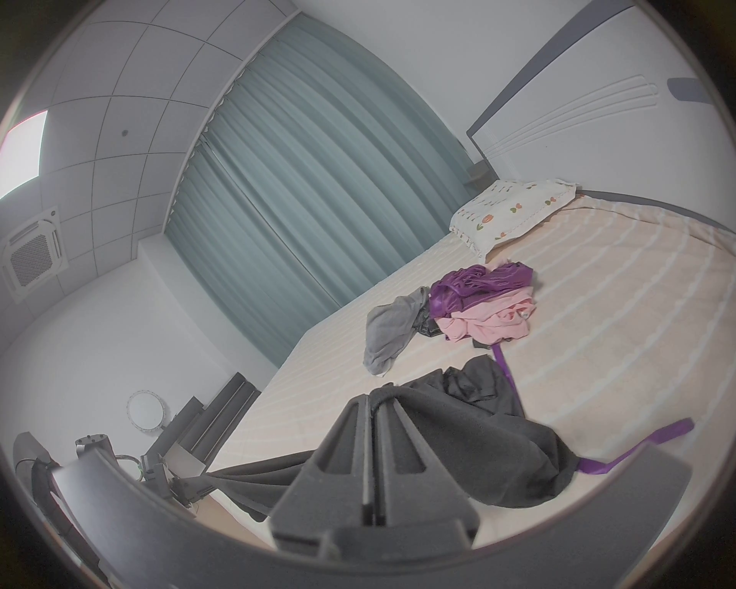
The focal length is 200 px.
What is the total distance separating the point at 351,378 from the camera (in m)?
0.633

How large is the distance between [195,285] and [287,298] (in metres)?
1.583

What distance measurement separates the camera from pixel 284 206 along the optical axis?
5.386 ft

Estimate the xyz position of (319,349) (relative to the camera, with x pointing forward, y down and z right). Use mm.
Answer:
(1121, 319, -278)

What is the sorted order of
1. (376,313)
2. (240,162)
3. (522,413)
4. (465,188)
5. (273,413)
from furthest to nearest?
(240,162) → (465,188) → (273,413) → (376,313) → (522,413)

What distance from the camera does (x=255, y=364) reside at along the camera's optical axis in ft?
8.252

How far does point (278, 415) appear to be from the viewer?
75.2cm

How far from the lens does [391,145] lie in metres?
1.280

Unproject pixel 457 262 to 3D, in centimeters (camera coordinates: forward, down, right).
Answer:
(78.6, -13.7, 37.6)

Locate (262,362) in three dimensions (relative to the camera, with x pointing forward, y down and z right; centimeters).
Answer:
(260.7, 97.9, -152.4)

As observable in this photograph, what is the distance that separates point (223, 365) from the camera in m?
2.289

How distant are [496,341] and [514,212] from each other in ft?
1.630

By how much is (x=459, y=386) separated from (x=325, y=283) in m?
1.721

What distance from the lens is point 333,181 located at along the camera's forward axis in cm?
147.8

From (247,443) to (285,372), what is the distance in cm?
53.6

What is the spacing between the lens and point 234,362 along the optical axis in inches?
90.03

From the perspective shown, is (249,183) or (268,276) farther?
(268,276)

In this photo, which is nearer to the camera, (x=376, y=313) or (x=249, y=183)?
(x=376, y=313)

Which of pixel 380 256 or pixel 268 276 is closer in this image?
pixel 380 256

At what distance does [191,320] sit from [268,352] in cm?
115.8

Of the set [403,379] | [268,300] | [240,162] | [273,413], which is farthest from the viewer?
[268,300]

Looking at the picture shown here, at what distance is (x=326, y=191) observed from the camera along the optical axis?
4.996 feet

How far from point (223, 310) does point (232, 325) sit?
25.4 cm
